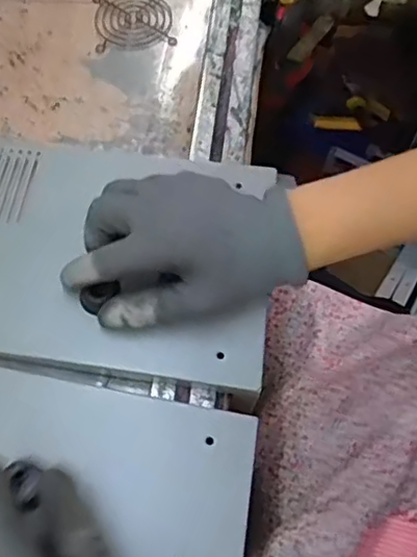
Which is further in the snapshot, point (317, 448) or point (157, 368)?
point (317, 448)

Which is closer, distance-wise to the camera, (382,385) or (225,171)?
(225,171)

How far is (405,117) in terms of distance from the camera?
94.5cm

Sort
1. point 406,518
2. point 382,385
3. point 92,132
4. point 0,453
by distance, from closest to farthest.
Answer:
point 0,453
point 406,518
point 92,132
point 382,385

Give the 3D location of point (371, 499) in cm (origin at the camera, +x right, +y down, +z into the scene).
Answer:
(11.1, 15.1, 46.7)

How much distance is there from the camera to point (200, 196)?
14.71 inches

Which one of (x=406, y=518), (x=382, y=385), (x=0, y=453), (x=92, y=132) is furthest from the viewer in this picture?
(x=382, y=385)

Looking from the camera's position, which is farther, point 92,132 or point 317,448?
point 317,448

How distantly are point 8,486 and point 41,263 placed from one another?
150 millimetres

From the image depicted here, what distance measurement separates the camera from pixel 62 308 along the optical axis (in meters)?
0.39

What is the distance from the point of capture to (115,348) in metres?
0.38

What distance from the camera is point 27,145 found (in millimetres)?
455

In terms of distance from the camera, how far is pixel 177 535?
341 mm

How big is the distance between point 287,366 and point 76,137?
259 millimetres

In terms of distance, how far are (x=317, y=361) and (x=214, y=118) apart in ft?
0.68

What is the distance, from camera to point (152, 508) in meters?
0.35

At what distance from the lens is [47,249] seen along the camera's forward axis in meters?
0.40

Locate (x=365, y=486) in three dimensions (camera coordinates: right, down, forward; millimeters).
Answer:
(108, 145, 473)

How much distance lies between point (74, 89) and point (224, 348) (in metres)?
0.25

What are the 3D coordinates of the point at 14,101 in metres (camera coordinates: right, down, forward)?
(-0.155, -0.141, 0.472)

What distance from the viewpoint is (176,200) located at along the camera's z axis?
1.213 feet

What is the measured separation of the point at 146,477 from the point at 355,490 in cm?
18.6

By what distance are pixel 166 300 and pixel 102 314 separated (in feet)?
0.14
